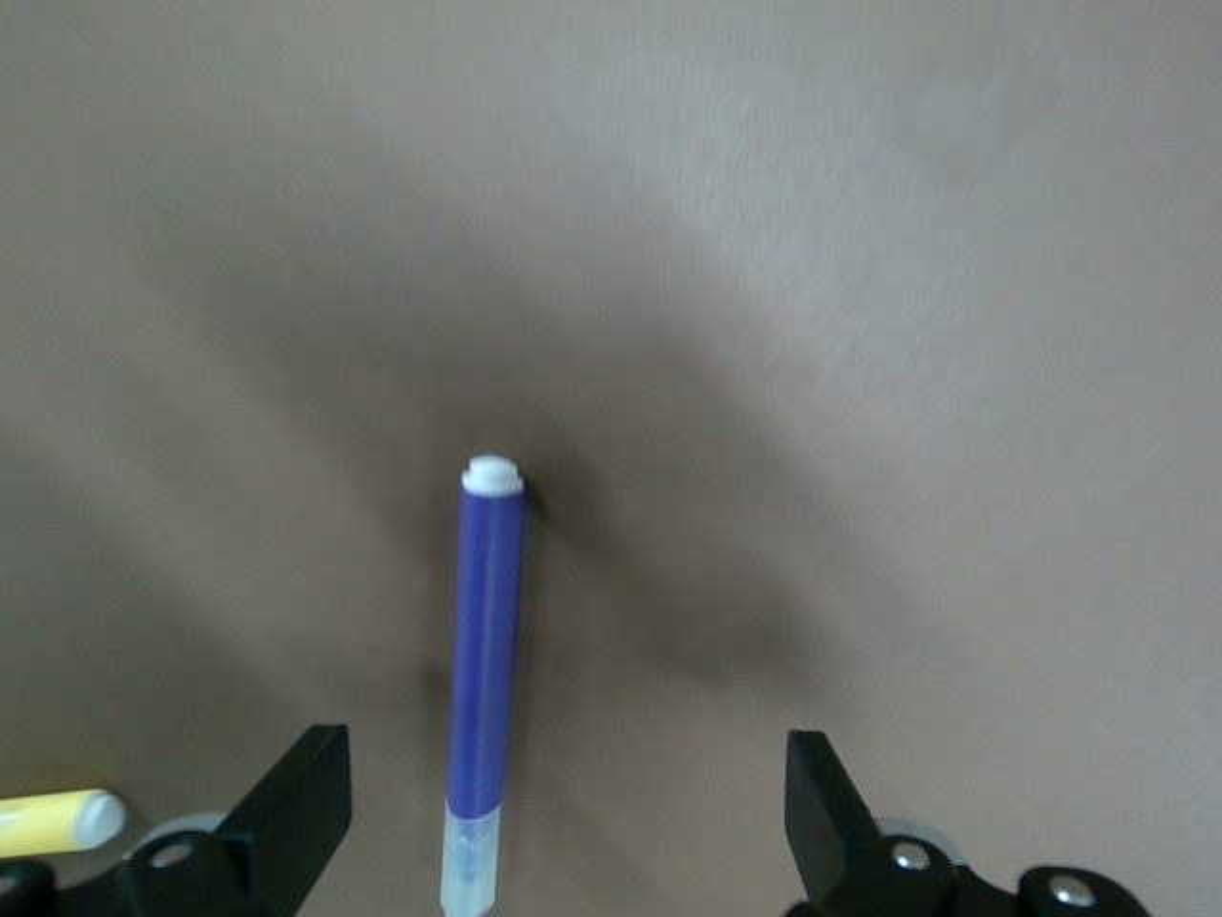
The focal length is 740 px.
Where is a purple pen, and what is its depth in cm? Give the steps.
Position in the image: (485, 669)
Opposite edges: (451, 684), (510, 687)
Apparent span = √((510 − 451)² + (687 − 684)²) = 59 px
True span ≈ 1.5 cm
Distance from the camera = focal length × true span / apparent span = 740 × 1.5 / 59 = 18.8 cm
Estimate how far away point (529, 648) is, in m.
0.197
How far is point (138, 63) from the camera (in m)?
0.167
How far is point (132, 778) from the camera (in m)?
0.216
